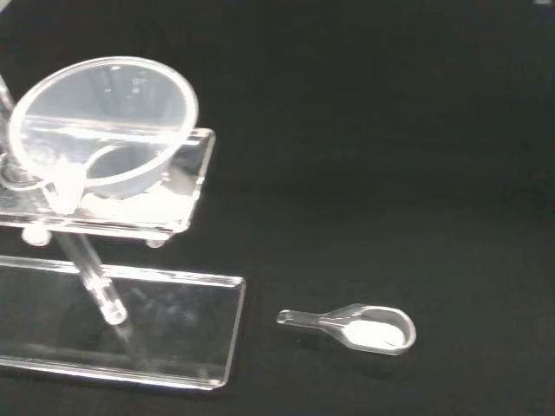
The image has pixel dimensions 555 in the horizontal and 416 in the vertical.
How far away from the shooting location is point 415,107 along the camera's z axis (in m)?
0.599

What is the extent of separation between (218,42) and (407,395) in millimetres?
496

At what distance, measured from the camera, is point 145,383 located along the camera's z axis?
404 millimetres

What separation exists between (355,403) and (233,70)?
0.425m

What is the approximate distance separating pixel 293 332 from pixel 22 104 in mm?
258

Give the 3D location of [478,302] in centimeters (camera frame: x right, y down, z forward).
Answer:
(16.3, 7.7, 43.9)

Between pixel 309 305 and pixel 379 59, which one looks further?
pixel 379 59

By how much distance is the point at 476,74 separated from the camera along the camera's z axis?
2.074ft

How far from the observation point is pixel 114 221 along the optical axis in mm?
275

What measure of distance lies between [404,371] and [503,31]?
0.492 metres

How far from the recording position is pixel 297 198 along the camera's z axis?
0.519m

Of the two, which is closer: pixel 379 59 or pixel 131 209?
pixel 131 209

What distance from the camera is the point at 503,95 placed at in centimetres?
60.6

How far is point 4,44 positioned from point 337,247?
1.768 feet

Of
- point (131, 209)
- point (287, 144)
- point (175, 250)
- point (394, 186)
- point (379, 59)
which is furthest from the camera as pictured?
point (379, 59)

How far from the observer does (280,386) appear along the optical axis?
15.69 inches

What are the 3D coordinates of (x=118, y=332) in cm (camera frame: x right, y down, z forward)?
(-13.0, 10.0, 43.1)

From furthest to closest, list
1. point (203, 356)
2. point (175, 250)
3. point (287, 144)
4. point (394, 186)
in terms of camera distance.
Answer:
1. point (287, 144)
2. point (394, 186)
3. point (175, 250)
4. point (203, 356)

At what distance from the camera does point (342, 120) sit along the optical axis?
590 millimetres

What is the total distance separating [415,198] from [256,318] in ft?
0.646

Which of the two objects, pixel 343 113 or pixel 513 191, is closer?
pixel 513 191

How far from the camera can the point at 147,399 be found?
39.6 cm

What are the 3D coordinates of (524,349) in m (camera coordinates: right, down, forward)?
(0.188, 0.109, 0.412)
